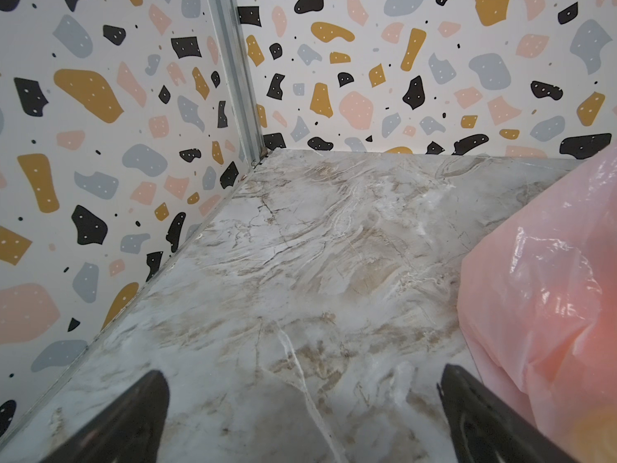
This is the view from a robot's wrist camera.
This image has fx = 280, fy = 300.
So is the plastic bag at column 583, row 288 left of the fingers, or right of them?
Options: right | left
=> right
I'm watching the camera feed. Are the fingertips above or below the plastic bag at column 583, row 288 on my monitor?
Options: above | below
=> below
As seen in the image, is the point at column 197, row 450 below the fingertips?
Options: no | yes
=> yes
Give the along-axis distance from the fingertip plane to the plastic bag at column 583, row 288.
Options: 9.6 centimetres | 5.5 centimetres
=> 5.5 centimetres
